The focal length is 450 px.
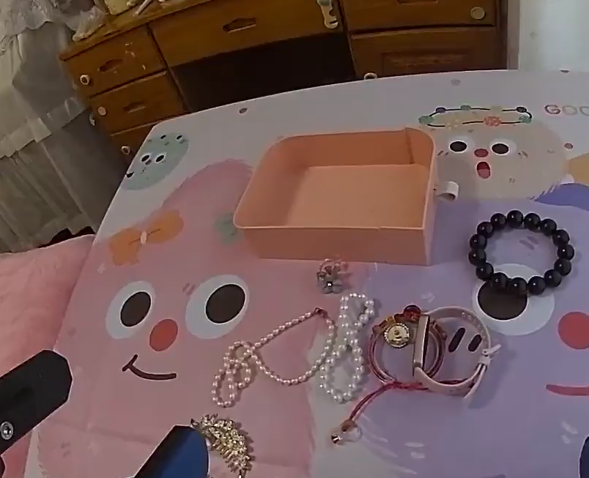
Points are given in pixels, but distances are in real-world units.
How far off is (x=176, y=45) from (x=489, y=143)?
0.935 meters

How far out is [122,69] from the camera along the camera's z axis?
3.891 feet

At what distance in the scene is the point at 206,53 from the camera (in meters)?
1.105

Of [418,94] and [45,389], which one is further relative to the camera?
[418,94]

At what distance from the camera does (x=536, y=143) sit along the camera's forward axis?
43.2 cm

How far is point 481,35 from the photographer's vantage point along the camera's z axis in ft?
2.910

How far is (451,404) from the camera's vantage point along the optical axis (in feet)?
0.960

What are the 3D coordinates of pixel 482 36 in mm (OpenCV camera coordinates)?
(394, -476, 889)

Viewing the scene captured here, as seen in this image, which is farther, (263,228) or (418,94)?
(418,94)

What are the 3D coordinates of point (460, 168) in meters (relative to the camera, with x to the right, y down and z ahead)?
(0.166, -0.076, 0.437)

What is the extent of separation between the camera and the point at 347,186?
46.5 cm

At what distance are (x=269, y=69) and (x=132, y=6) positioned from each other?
0.489m

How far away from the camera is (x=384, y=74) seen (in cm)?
103.7

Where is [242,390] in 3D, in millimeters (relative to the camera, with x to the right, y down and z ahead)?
(-46, 123, 357)

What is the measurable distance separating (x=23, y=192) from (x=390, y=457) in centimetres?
173.9

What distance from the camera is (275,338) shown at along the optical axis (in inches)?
14.87

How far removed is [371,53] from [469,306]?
32.77 inches

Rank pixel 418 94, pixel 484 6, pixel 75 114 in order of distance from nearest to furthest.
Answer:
pixel 418 94 < pixel 484 6 < pixel 75 114

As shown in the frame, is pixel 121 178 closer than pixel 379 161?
No

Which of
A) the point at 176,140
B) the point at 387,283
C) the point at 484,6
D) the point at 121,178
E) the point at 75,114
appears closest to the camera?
the point at 387,283

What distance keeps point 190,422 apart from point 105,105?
1.223m

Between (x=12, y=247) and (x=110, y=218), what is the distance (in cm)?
153.1

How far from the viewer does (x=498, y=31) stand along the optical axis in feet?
2.836
